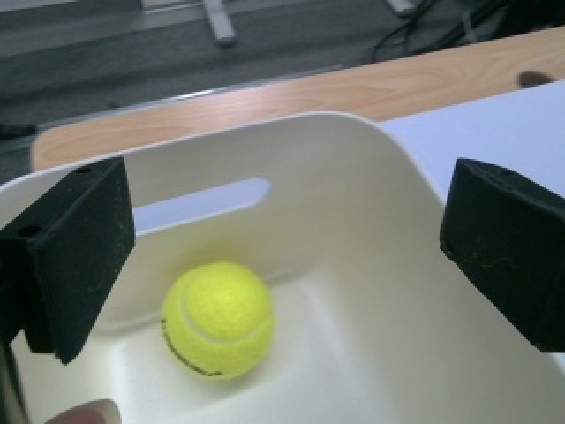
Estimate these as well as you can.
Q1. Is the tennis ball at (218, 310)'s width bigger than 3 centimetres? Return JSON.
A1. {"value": true}

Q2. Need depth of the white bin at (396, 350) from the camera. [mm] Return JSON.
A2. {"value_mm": 214}

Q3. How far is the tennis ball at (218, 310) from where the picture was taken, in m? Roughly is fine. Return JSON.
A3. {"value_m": 0.21}

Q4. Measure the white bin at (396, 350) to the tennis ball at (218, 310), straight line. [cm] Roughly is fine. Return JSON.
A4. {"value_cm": 10}

